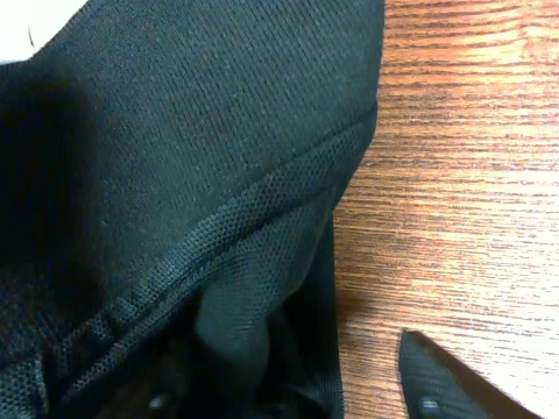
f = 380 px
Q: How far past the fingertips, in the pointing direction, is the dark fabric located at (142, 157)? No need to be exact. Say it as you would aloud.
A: one inch
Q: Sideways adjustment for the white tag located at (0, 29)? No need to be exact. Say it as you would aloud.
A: left: four inches
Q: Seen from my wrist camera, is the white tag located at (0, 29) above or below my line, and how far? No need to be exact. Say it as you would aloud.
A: up: three inches
